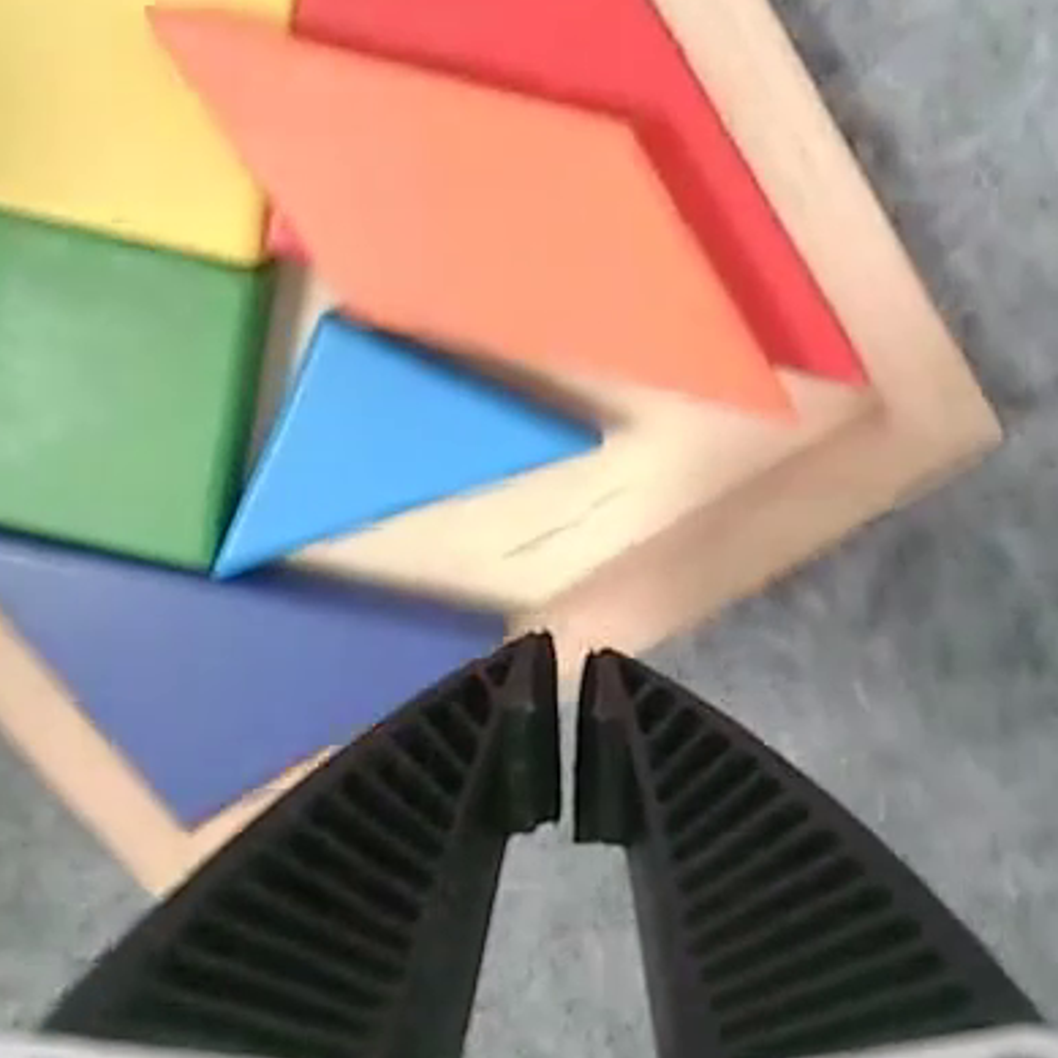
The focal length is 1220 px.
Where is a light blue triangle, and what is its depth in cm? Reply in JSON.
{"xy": [390, 431], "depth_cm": 14.0}
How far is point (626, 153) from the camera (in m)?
0.127
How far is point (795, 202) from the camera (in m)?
0.134
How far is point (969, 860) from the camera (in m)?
0.168
